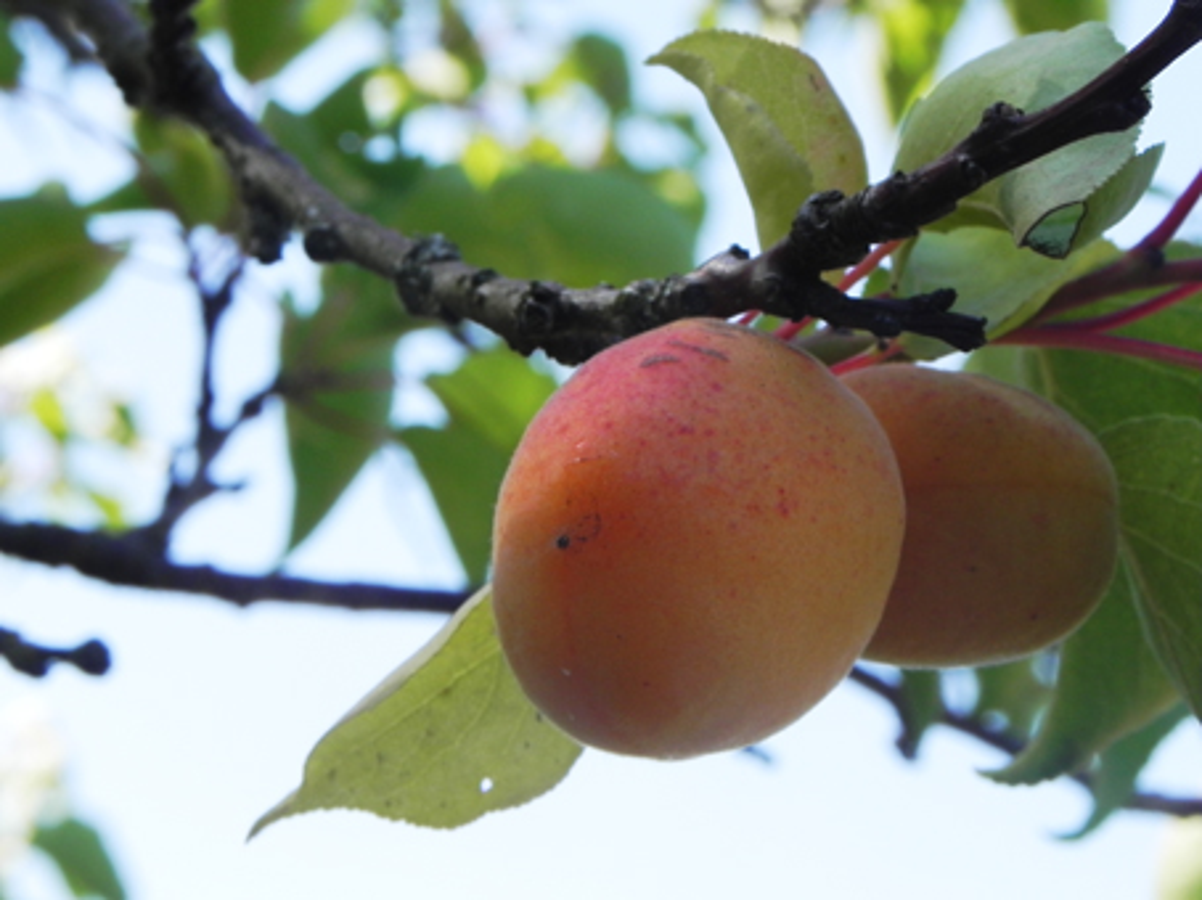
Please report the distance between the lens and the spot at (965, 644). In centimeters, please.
approx. 23.3 cm
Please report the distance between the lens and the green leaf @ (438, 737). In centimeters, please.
approx. 24.2 cm
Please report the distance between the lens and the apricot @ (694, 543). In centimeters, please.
approx. 19.4 cm
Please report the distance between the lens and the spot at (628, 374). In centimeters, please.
approx. 20.4 cm
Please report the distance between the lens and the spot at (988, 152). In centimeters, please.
approx. 18.6 cm
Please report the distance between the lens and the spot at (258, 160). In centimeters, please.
approx. 30.0 cm
